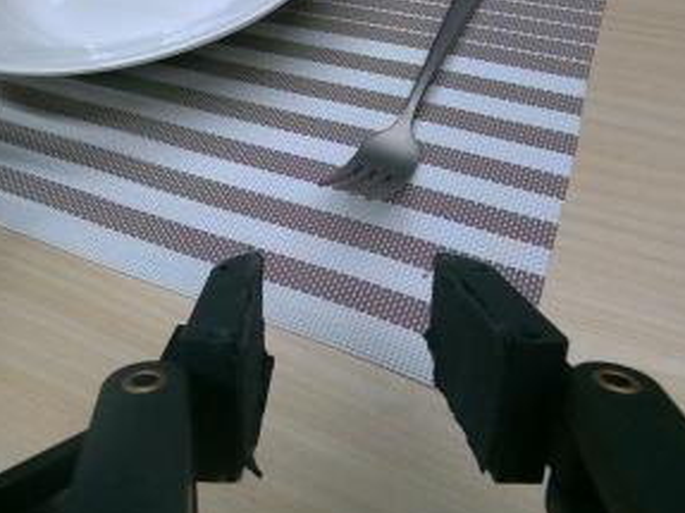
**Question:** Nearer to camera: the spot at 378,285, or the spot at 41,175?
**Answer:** spot at 378,285

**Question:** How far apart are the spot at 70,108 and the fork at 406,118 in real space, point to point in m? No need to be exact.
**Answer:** 0.15

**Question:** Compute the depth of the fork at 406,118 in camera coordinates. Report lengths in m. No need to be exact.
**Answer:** 0.21

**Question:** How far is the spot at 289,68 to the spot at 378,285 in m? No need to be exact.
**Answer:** 0.12

